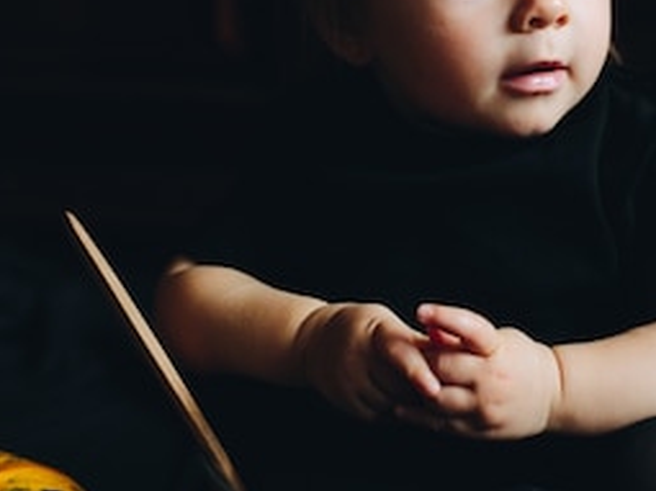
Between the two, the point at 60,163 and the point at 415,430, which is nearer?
the point at 415,430

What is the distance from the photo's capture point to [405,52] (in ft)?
2.74

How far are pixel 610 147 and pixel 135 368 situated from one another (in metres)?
0.61

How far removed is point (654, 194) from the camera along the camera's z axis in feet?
2.80

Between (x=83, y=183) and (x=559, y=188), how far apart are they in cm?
89

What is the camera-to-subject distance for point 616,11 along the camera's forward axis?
1.44m

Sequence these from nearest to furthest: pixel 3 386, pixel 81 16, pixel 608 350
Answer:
pixel 608 350
pixel 3 386
pixel 81 16

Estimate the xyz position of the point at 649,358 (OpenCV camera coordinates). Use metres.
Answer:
(0.17, 0.06, 0.81)

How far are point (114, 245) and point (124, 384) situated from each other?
40cm

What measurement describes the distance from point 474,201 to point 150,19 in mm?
813

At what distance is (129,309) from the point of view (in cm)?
81

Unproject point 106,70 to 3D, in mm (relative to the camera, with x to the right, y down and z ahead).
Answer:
(-237, -188, 1633)

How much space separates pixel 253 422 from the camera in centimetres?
91

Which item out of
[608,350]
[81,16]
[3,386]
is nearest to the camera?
[608,350]

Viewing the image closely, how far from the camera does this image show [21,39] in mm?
1655

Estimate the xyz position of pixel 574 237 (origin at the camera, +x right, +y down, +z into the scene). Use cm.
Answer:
(14, 0, 86)

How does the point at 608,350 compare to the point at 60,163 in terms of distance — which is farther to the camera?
the point at 60,163

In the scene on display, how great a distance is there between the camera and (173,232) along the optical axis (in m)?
1.64

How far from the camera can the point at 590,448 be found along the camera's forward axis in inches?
33.0

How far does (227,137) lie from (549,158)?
0.79m

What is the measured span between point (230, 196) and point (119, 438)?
35cm

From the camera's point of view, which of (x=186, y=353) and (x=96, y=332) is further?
(x=96, y=332)

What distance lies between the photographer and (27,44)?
1655 mm
